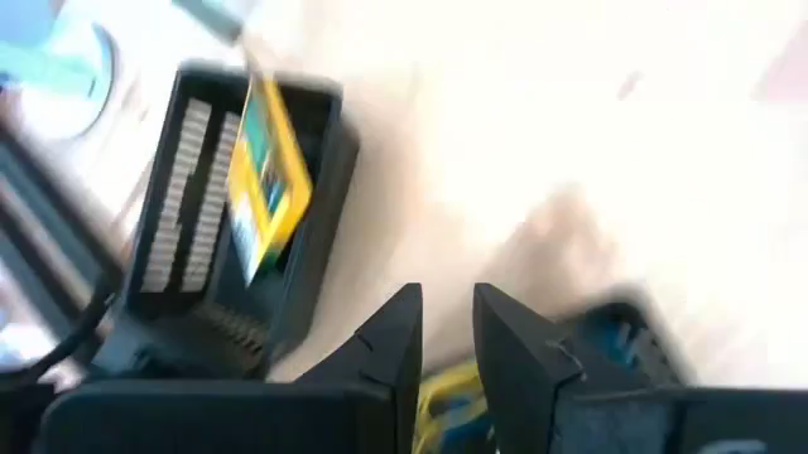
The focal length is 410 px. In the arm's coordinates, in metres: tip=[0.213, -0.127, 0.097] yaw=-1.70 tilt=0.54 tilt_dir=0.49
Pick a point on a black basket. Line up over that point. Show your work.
Black basket: pixel (217, 327)
Going straight down, the gripper lands at: (497, 285)
Offset right in the picture ≈ -0.166 m
Offset up in the picture ≈ -0.027 m
Picture right, in the arm's axes = (cos(yaw), sin(yaw)) = (cos(-1.70), sin(-1.70)) = (-0.129, -0.992)
Picture up, in the arm's axes = (-sin(yaw), cos(yaw)) = (0.992, -0.129)
Move = offset right × picture right + offset up × picture up = -0.166 × (-0.129, -0.992) + (-0.027) × (0.992, -0.129) = (-0.005, 0.168) m
Target = tip + move = (0.213, -0.127) + (-0.005, 0.168) = (0.208, 0.041) m
Length of the move = √((-0.005)² + 0.168²) = 0.168 m
Lined up before moving (within 0.02 m)? 0.168 ≥ 0.02, so no
